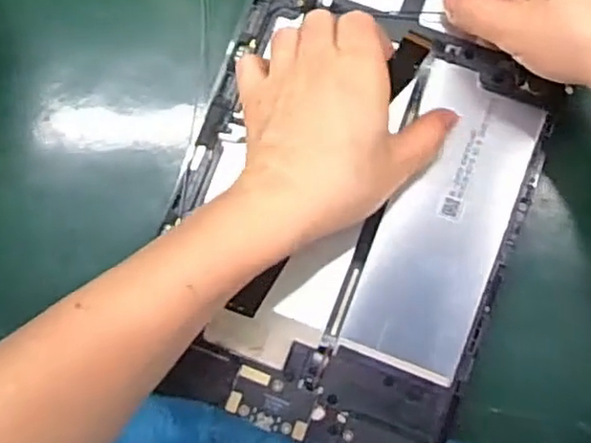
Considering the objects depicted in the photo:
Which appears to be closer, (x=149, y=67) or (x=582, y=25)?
(x=582, y=25)

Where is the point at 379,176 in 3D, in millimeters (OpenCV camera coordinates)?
(32, -17, 246)

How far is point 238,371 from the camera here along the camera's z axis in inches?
11.56

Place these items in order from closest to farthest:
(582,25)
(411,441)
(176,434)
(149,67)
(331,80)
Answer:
(582,25)
(331,80)
(411,441)
(149,67)
(176,434)

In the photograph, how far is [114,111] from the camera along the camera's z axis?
32.1 centimetres

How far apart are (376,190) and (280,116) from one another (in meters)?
0.047

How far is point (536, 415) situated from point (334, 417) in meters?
0.092

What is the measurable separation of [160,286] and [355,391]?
0.344 ft

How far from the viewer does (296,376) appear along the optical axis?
0.288m

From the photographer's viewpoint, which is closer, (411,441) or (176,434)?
(411,441)

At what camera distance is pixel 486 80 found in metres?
0.287

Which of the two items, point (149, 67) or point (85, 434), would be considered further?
point (149, 67)

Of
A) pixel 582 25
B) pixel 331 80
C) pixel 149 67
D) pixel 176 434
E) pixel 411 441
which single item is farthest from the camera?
pixel 176 434

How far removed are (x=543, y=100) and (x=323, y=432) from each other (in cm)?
17.6

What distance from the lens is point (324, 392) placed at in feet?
0.942

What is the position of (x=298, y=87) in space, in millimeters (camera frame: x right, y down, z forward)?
(1, -52, 252)

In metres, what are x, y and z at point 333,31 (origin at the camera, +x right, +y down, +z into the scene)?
(0.016, -0.079, 0.265)

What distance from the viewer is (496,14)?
24.6cm

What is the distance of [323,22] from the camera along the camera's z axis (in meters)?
0.272

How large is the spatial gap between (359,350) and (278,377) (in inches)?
1.45

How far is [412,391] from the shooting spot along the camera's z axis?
283 millimetres

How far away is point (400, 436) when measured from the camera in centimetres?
28.1

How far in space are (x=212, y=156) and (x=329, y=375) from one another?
111 mm
